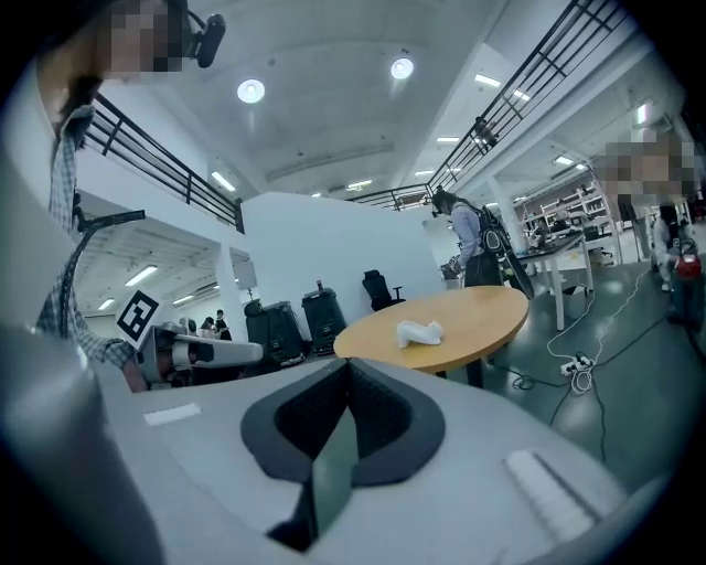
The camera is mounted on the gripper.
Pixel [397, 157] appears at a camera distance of 202.1 in.
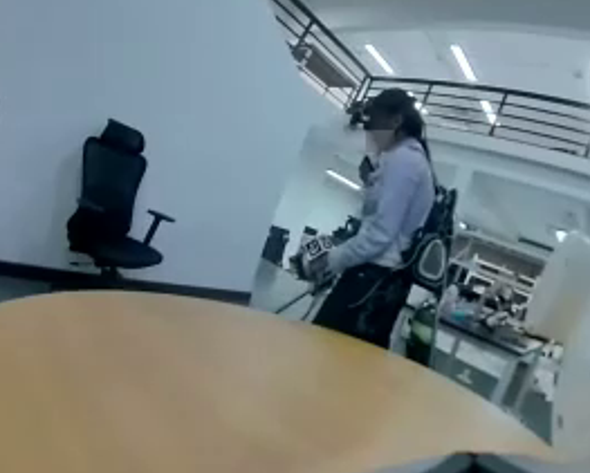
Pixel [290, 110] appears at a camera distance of 117.4 in.
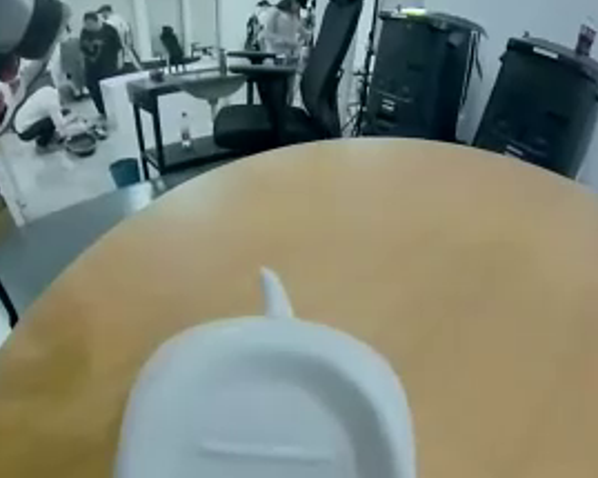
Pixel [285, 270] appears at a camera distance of 9.2 in.
